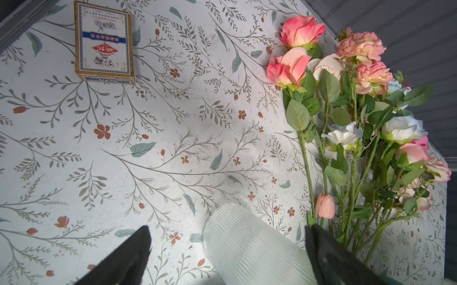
**From the camera's perspective, if the gripper moves sideways to knock the stem located at <300, 134> aside, is the gripper side closest to the stem located at <300, 134> its left or right?
A. right
B. left**
A. right

**If the image is split into two equal columns numbered 0 and 1 from the left, which holds the small box located at <102, 24>, column 1 or column 0?
A. column 0
B. column 1**
A. column 0

**If the stem located at <300, 134> were shoved to the left across the picture, would it head toward the middle or the edge?
A. the edge
B. the middle**
B. the middle

